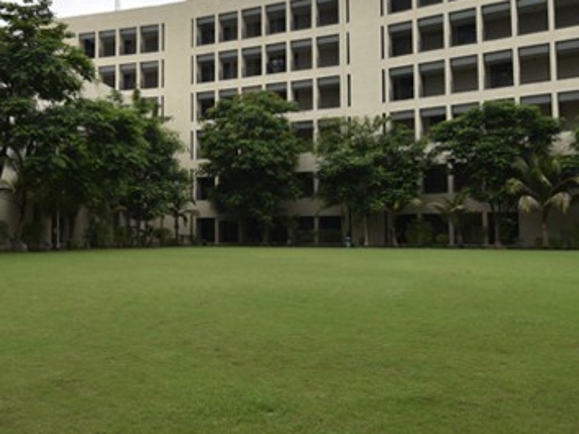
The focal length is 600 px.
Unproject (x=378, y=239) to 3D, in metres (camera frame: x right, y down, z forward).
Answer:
(4.74, 1.25, 34.47)

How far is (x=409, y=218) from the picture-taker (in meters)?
34.2

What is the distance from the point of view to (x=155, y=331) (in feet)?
17.3

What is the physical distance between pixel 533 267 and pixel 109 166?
45.6 feet

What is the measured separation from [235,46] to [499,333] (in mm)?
35465

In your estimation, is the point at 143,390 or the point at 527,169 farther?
the point at 527,169

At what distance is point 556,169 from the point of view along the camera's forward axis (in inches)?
1081

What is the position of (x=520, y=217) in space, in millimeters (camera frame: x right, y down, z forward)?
(11061, -38, 31141)

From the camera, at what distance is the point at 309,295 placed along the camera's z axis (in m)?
8.13

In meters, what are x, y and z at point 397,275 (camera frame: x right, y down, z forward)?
(1.94, 1.09, 11.56)

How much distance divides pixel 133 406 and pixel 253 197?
30.2 metres

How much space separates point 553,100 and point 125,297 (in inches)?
1138

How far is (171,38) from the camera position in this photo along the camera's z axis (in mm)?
39354

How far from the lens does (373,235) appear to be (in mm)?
34646

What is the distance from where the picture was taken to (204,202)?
3817cm

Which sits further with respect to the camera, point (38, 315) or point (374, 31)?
point (374, 31)

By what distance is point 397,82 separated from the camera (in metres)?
36.1

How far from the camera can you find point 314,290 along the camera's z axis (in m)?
8.77

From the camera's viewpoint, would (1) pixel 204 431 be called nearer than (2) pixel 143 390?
Yes

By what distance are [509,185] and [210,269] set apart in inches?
742

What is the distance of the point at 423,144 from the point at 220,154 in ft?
34.5

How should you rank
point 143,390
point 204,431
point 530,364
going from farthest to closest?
1. point 530,364
2. point 143,390
3. point 204,431

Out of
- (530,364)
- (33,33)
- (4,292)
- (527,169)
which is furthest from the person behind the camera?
(527,169)
